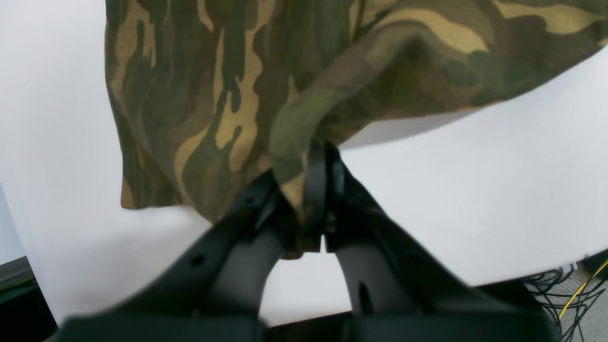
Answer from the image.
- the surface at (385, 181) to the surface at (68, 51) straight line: 30.7 cm
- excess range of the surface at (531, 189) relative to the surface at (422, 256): 6.6 cm
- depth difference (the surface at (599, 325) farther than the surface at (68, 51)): 46.1 cm
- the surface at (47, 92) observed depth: 25.2 cm
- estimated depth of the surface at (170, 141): 18.0 cm
